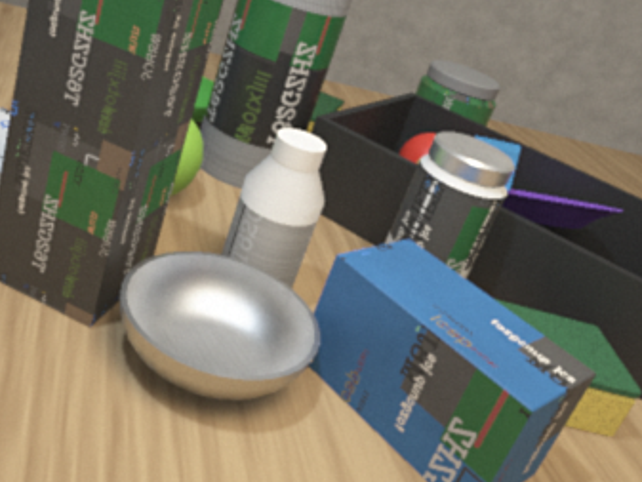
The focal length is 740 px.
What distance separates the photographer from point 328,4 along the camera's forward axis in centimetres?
54.8

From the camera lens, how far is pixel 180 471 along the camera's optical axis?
338mm

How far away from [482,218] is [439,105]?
276 mm

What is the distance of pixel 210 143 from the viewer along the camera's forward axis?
1.988 ft

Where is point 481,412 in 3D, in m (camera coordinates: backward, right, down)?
(-0.361, 0.074, 0.079)

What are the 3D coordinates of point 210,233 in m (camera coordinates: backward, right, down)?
(-0.531, -0.080, -0.006)

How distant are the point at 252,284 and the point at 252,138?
0.600ft

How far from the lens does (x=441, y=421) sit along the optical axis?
1.239 feet

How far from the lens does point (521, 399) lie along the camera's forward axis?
1.140 ft

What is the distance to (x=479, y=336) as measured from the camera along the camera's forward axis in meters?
0.383

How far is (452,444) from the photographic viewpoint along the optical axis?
375mm

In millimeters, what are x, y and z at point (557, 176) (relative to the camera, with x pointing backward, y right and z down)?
(-709, 218, -61)

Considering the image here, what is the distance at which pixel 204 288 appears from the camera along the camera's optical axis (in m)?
0.440

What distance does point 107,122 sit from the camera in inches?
13.68
